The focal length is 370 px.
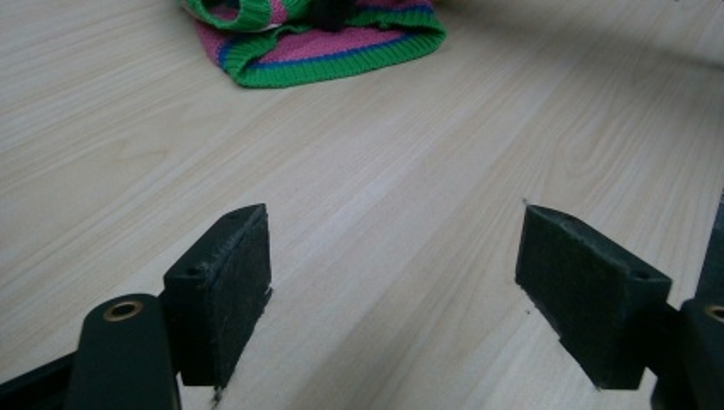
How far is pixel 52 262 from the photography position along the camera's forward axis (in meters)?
0.152

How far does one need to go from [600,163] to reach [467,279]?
11.5 centimetres

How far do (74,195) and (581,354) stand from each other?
20.6 cm

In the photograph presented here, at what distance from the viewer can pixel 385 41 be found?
25.6 cm

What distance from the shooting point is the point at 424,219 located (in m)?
0.178

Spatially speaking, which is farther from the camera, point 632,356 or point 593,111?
point 593,111

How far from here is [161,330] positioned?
0.061m

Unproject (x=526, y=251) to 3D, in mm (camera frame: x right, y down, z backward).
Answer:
(43, 12, -96)

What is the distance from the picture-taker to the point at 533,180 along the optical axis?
198 millimetres

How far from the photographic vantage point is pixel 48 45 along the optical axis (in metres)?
0.232

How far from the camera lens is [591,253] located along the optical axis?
2.92 inches

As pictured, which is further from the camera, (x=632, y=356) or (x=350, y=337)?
(x=350, y=337)

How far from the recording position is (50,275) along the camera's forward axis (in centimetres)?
14.9

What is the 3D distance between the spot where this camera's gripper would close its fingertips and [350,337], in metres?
0.055

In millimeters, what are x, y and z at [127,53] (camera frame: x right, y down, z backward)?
(-149, -96, -233)

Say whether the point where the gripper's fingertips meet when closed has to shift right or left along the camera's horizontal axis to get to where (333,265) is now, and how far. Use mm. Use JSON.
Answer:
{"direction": "left", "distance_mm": 22}

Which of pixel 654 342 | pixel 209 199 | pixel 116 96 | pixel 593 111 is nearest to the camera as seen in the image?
pixel 654 342

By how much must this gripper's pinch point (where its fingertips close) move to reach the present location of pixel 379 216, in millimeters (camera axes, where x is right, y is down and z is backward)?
(-1, -2, -64)

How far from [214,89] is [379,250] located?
141 millimetres

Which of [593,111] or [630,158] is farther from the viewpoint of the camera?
[593,111]

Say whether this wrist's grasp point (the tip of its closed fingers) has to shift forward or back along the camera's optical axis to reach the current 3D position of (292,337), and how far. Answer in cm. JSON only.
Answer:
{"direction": "forward", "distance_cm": 2.9}

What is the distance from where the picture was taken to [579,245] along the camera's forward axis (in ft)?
0.254

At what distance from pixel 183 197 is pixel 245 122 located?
0.056m

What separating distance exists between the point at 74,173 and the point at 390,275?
0.521 ft

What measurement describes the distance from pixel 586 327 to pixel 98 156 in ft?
0.707

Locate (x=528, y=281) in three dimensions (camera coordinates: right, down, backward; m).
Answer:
(0.043, 0.020, -0.096)

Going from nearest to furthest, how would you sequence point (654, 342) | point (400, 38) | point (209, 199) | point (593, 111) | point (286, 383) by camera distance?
point (654, 342) → point (286, 383) → point (209, 199) → point (593, 111) → point (400, 38)
